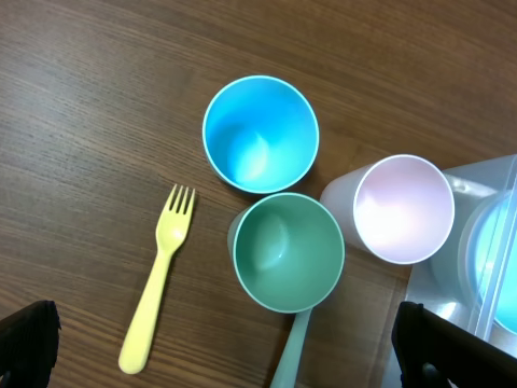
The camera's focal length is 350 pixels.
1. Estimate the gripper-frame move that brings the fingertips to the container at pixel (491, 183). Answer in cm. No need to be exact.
20 right, 4 down, 17 forward
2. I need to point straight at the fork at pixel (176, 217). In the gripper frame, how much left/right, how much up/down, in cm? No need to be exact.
4 left, 8 down
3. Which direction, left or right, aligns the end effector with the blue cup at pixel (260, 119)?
right
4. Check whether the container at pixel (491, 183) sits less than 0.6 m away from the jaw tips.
yes
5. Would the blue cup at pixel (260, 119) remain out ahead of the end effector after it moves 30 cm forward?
no
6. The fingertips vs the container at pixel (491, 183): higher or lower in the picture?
lower
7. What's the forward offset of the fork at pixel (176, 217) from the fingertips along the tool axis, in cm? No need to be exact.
19
